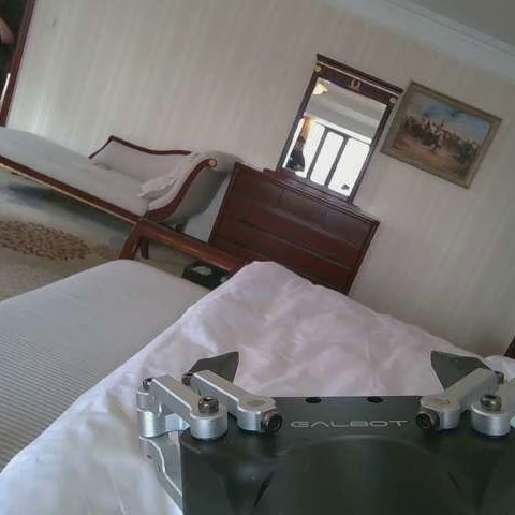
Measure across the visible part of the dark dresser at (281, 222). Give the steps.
True size ~ 111.2 cm
Opposite edges: (223, 202), (365, 252)
Size in pixels = sqrt((365 - 223)**2 + (252 - 202)**2) = 151 px
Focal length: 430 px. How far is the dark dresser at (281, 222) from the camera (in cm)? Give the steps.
Distance from the camera = focal length * true size / size in pixels = 430 * 111.2 / 151 = 316.7 cm
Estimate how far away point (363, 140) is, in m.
3.408
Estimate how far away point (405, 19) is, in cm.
325.3
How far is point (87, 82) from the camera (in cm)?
346.4
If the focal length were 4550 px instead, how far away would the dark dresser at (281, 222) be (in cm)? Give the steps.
Distance from the camera = focal length * true size / size in pixels = 4550 * 111.2 / 151 = 3350.7 cm
